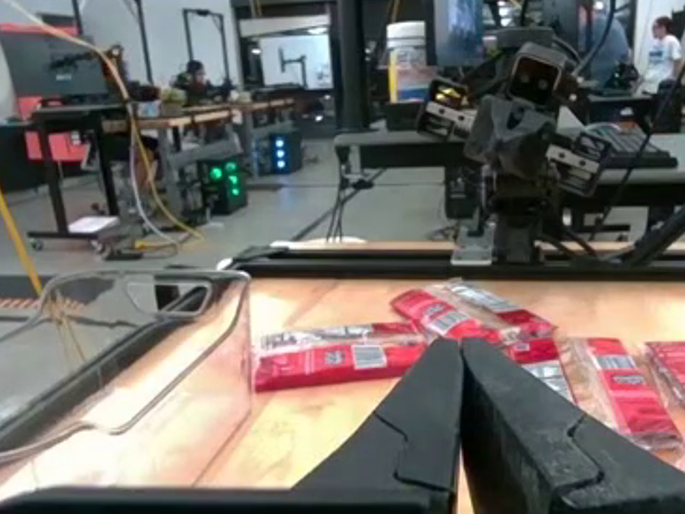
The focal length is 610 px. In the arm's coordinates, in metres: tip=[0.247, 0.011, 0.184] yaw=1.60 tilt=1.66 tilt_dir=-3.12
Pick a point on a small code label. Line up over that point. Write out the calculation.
Small code label: pixel (366, 353)
Spot straight below the gripper: below the picture
Gap right in the picture ≈ -0.054 m
Gap up in the picture ≈ 0.405 m
Picture right, in the arm's axes = (cos(yaw), sin(yaw)) = (cos(1.60), sin(1.60)) = (-0.029, 1.000)
Picture up, in the arm's axes = (-sin(yaw), cos(yaw)) = (-1.000, -0.029)
Move = gap right × picture right + gap up × picture up = -0.054 × (-0.029, 1.000) + 0.405 × (-1.000, -0.029) = (-0.403, -0.066) m
Target = tip + move = (0.247, 0.011) + (-0.403, -0.066) = (-0.156, -0.055) m
Length of the move = √((-0.403)² + (-0.066)²) = 0.408 m
Lined up before moving (within 0.02 m)? 0.408 ≥ 0.02, so no
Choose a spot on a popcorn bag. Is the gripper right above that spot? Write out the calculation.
Popcorn bag: pixel (316, 357)
Spot straight below the gripper: below the picture
Gap right in the picture ≈ -0.098 m
Gap up in the picture ≈ 0.397 m
Picture right, in the arm's axes = (cos(yaw), sin(yaw)) = (cos(1.60), sin(1.60)) = (-0.029, 1.000)
Picture up, in the arm's axes = (-sin(yaw), cos(yaw)) = (-1.000, -0.029)
Move = gap right × picture right + gap up × picture up = -0.098 × (-0.029, 1.000) + 0.397 × (-1.000, -0.029) = (-0.394, -0.110) m
Target = tip + move = (0.247, 0.011) + (-0.394, -0.110) = (-0.147, -0.099) m
Length of the move = √((-0.394)² + (-0.110)²) = 0.409 m
Lined up (within 0.02 m)? 0.409 ≥ 0.02, so no
